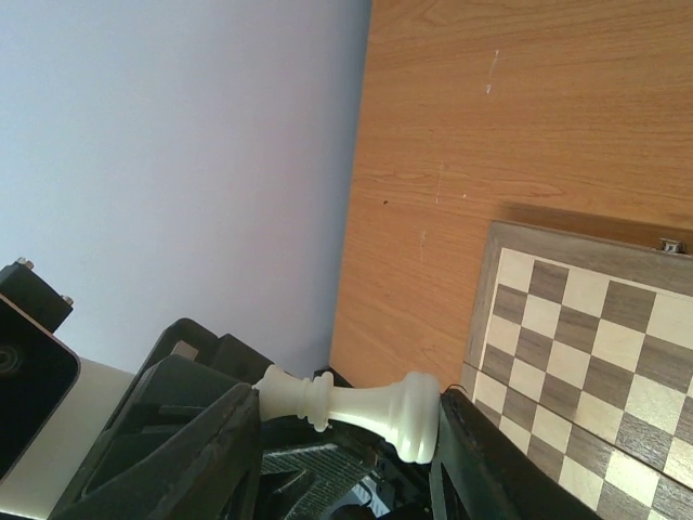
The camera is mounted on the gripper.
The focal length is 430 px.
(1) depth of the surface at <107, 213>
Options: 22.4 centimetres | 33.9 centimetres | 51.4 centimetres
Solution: 51.4 centimetres
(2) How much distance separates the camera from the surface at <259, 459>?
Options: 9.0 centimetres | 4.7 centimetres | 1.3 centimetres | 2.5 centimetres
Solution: 9.0 centimetres
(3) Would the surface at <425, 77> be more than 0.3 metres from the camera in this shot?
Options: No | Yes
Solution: Yes
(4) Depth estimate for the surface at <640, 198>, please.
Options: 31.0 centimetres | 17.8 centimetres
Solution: 31.0 centimetres
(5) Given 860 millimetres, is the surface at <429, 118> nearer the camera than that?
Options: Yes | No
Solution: Yes
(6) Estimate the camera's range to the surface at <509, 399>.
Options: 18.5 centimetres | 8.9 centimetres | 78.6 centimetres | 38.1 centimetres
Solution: 38.1 centimetres
